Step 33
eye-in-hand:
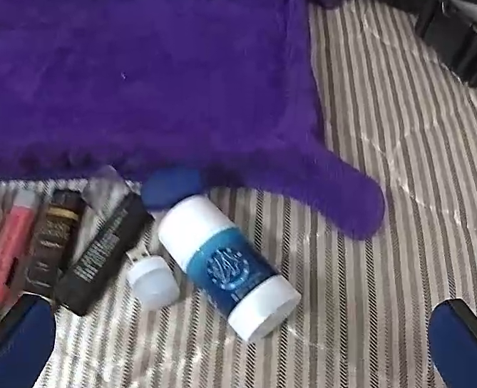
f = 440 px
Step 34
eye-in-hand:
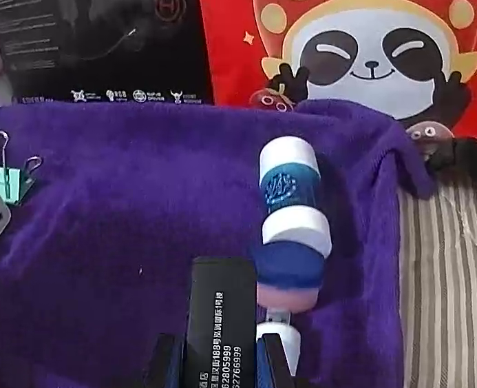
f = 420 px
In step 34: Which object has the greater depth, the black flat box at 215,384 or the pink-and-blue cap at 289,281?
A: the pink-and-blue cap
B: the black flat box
A
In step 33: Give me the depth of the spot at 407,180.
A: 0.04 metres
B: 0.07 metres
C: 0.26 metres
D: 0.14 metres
C
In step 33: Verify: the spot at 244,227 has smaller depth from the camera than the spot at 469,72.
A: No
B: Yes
B
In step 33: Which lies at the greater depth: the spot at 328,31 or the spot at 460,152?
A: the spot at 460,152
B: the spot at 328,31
B
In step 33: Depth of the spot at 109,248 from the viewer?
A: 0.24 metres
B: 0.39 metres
A
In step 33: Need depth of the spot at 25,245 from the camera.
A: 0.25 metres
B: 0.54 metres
A
